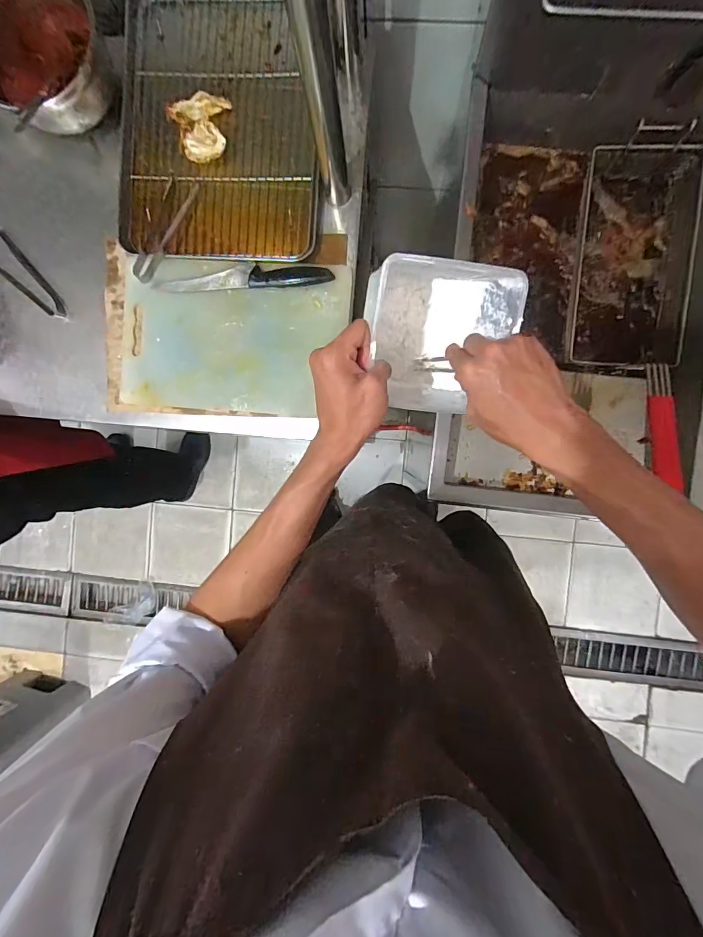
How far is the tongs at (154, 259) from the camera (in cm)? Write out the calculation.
Edges: (196, 183), (143, 283)
Real size ≈ 17.1 cm
Size in pixels = √((196 - 143)² + (283 - 183)²) = 113 px
Focal length ≈ 420 px
Depth = focal length × real size / size in pixels = 420 × 17.1 / 113 = 63.6 cm
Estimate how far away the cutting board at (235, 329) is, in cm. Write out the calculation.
Edges: (122, 321), (349, 321)
Real size ≈ 35.0 cm
Size in pixels = 349 - 122 = 227 px
Depth = focal length × real size / size in pixels = 420 × 35.0 / 227 = 64.8 cm
